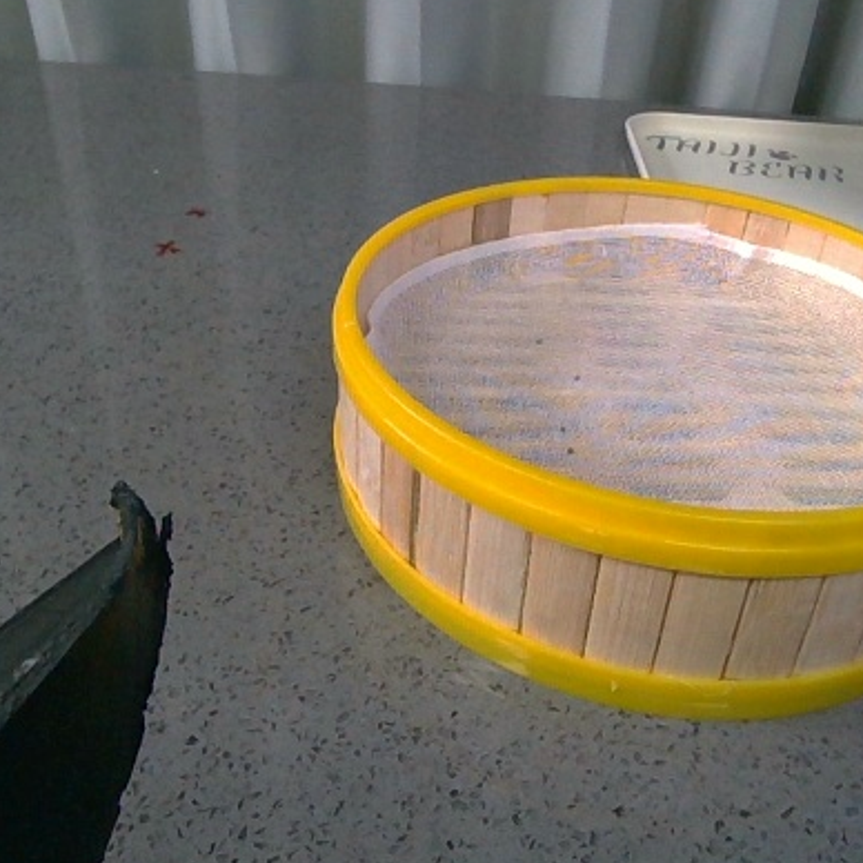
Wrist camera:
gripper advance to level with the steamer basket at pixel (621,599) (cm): 8
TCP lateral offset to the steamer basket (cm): 3 right
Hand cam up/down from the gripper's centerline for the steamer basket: down
